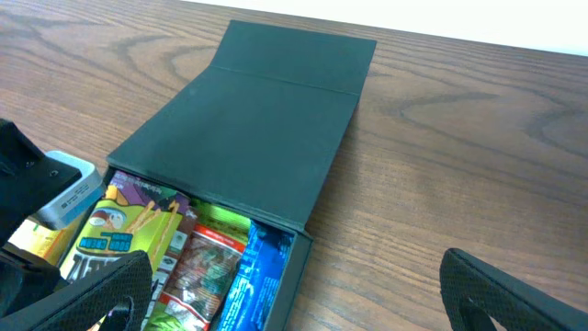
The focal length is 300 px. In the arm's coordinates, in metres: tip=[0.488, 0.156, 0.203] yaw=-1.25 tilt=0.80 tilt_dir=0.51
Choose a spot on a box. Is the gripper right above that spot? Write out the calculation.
Box: at (237, 143)
Spot straight below the gripper: (334, 273)
Error right in the picture ≈ -0.085 m
Error up in the picture ≈ 0.119 m
Picture right, in the arm's axes = (cos(yaw), sin(yaw)) = (cos(-1.25), sin(-1.25)) = (0.315, -0.949)
Picture up, in the arm's axes = (-sin(yaw), cos(yaw)) = (0.949, 0.315)
Move = error right × picture right + error up × picture up = -0.085 × (0.315, -0.949) + 0.119 × (0.949, 0.315) = (0.086, 0.118) m
New position = tip + move = (0.488, 0.156) + (0.086, 0.118) = (0.574, 0.274) m
Distance to move = √(0.086² + 0.118²) = 0.146 m
Lined up (within 0.02 m)? 0.146 ≥ 0.02, so no
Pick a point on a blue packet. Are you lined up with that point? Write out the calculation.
Blue packet: at (255, 283)
Spot straight below the gripper: (334, 273)
Error right in the picture ≈ -0.066 m
Error up in the picture ≈ -0.009 m
Picture right, in the arm's axes = (cos(yaw), sin(yaw)) = (cos(-1.25), sin(-1.25)) = (0.315, -0.949)
Picture up, in the arm's axes = (-sin(yaw), cos(yaw)) = (0.949, 0.315)
Move = error right × picture right + error up × picture up = -0.066 × (0.315, -0.949) + (-0.009) × (0.949, 0.315) = (-0.029, 0.060) m
New position = tip + move = (0.488, 0.156) + (-0.029, 0.060) = (0.459, 0.216) m
Distance to move = √((-0.029)² + 0.060²) = 0.067 m
Lined up (within 0.02 m)? 0.067 ≥ 0.02, so no
